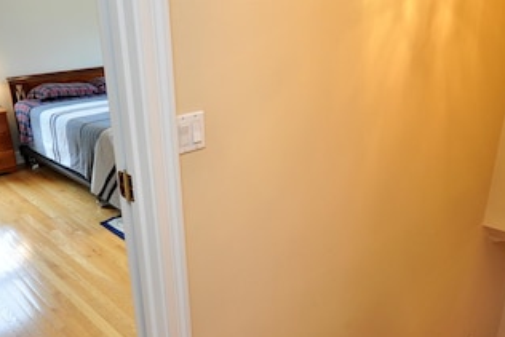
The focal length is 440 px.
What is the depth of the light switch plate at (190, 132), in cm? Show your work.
Endpoints: (191, 111), (190, 152)
Physical span ≈ 10.9 cm
Span in pixels = sqrt((191 - 190)^2 + (152 - 111)^2) = 41 px
Distance = focal length * physical span / span in pixels = 440 * 10.9 / 41 = 117.0 cm
